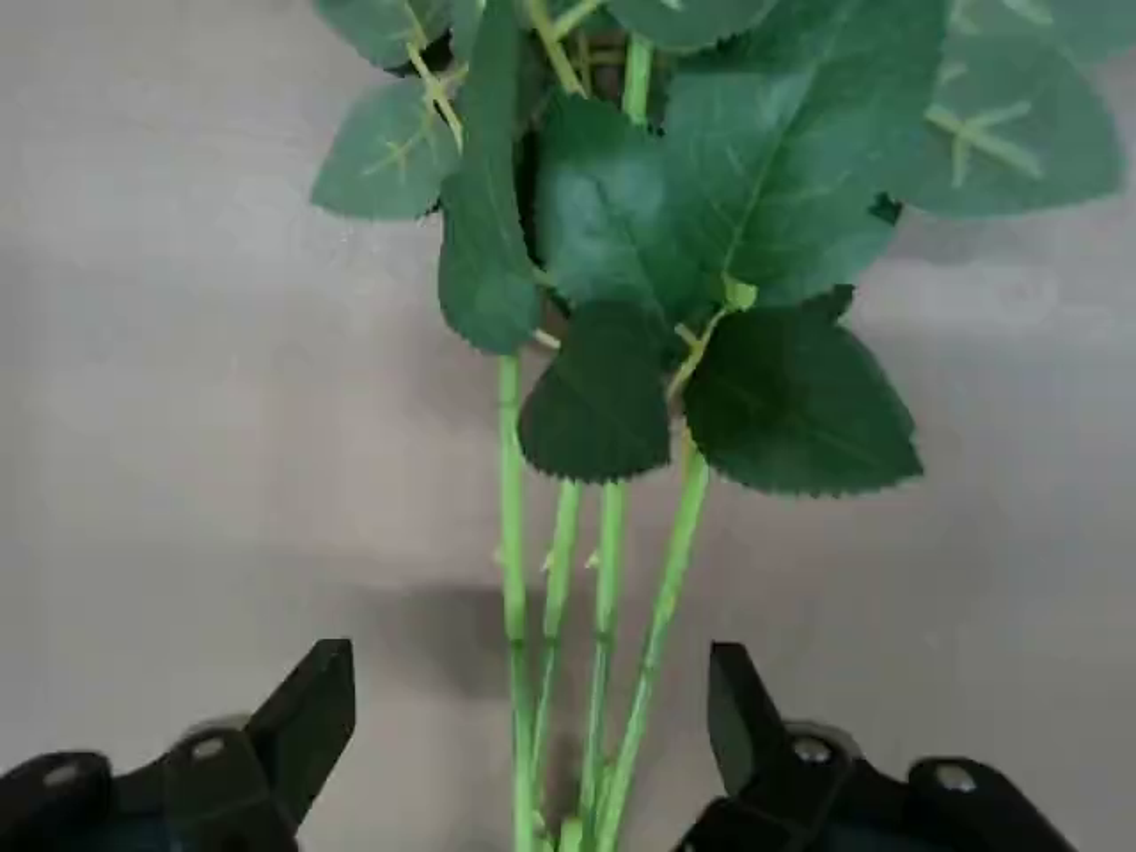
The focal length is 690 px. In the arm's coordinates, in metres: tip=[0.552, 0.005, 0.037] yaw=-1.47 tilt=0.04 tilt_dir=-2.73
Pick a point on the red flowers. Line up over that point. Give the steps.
Red flowers: pixel (604, 588)
Where the gripper would land: (541, 597)
Offset right in the picture ≈ 0.017 m
Offset up in the picture ≈ 0.003 m
Picture right, in the arm's axes = (cos(yaw), sin(yaw)) = (cos(-1.47), sin(-1.47)) = (0.101, -0.995)
Picture up, in the arm's axes = (-sin(yaw), cos(yaw)) = (0.995, 0.101)
Move = offset right · picture right + offset up · picture up = 0.017 · (0.101, -0.995) + 0.003 · (0.995, 0.101) = (0.005, -0.017) m
New position = tip + move = (0.552, 0.005) + (0.005, -0.017) = (0.557, -0.012) m
Distance to move = √(0.005² + (-0.017)²) = 0.018 m
Lined up before moving (within 0.02 m)? 0.018 < 0.02, so yes
